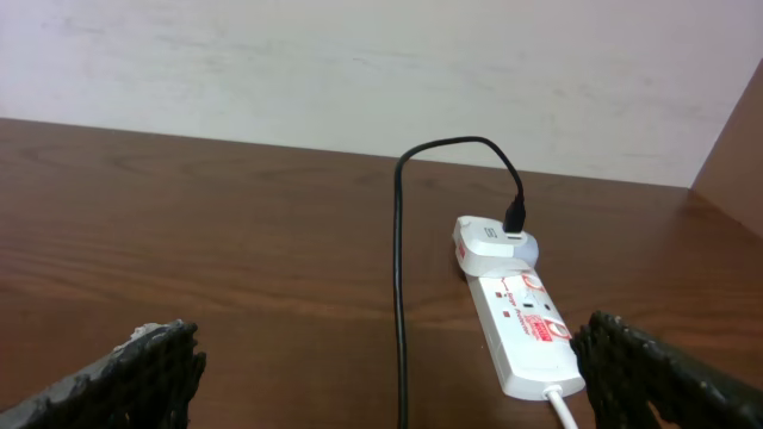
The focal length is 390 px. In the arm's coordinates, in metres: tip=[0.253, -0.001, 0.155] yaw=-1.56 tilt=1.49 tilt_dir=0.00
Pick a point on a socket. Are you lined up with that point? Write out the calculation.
Socket: at (525, 330)
Where the gripper would land, going straight down: below the picture
Gap right in the picture ≈ 0.127 m
Gap up in the picture ≈ 0.151 m
Picture right, in the arm's axes = (cos(yaw), sin(yaw)) = (cos(-1.56), sin(-1.56)) = (0.011, -1.000)
Picture up, in the arm's axes = (-sin(yaw), cos(yaw)) = (1.000, 0.011)
Move = gap right * picture right + gap up * picture up = 0.127 * (0.011, -1.000) + 0.151 * (1.000, 0.011) = (0.152, -0.125) m
Target = tip + move = (0.253, -0.001) + (0.152, -0.125) = (0.405, -0.126) m
Length of the move = sqrt(0.152^2 + (-0.125)^2) = 0.197 m
Lined up (within 0.02 m)? 0.197 >= 0.02, so no
